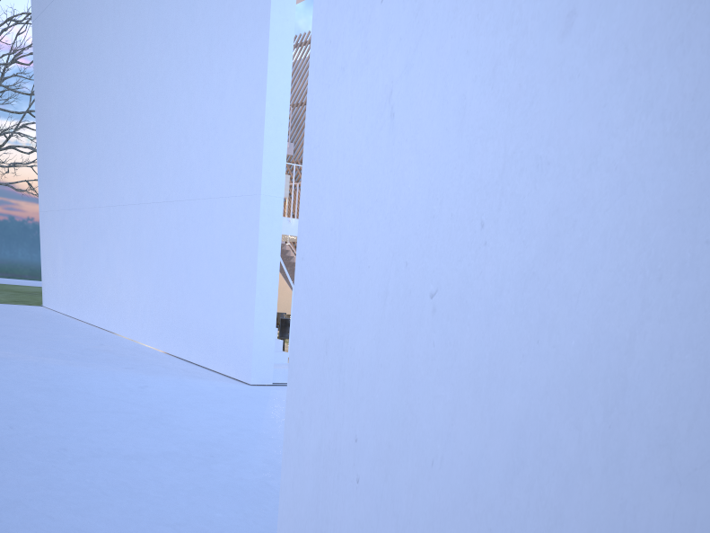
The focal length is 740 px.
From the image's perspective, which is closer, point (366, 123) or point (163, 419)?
point (366, 123)

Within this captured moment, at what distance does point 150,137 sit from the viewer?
8023mm

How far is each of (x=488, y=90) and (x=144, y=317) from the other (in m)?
7.54

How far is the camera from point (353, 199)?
1.20 m

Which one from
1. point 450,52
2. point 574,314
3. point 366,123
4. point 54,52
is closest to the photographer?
point 574,314

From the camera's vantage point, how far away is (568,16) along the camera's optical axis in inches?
35.1

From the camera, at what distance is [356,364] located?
115 centimetres

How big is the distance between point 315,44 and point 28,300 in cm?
1325

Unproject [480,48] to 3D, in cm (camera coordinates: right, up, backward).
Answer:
(14, 23, -100)

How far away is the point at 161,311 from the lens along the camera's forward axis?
303 inches

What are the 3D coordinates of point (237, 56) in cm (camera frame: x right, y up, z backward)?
(-88, 145, -640)

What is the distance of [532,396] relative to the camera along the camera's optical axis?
850 mm

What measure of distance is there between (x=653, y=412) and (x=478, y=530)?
281mm

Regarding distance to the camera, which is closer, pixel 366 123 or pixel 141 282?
pixel 366 123

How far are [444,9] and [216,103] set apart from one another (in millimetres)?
5830

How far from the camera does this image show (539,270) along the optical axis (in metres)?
0.87

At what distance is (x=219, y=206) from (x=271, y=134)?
0.88m

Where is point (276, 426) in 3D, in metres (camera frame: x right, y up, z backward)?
(-0.47, -0.90, -4.38)

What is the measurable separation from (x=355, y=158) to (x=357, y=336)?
9.9 inches

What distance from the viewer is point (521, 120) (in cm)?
93

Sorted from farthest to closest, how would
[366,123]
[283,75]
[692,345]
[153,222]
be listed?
1. [153,222]
2. [283,75]
3. [366,123]
4. [692,345]

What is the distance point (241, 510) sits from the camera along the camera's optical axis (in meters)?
2.68

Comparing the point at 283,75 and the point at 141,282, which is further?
the point at 141,282
